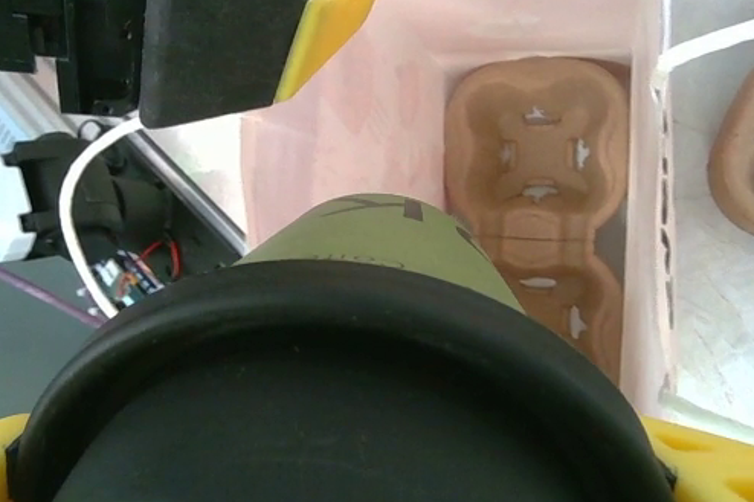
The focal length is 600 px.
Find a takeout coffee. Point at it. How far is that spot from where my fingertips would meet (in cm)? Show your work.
Where the fingertips would meet: at (326, 446), depth ≈ 9.3 cm
Takeout coffee: at (362, 266), depth ≈ 6.9 cm
Ahead = object depth − fingertip depth = 6.9 − 9.3 = -2.4 cm
Right of the fingertips ≈ 0.4 cm
Down from the fingertips ≈ -3.0 cm
Total distance = √(ahead² + right² + down²) = √((-2.4)² + 0.4² + (-3.0)²) = 3.9 cm
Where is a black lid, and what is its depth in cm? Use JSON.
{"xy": [339, 449], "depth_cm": 5.6}
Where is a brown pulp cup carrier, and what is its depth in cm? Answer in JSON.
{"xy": [545, 196], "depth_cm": 36.9}
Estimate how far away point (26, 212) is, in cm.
39.2
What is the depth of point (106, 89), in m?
0.157
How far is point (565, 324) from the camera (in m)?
0.386
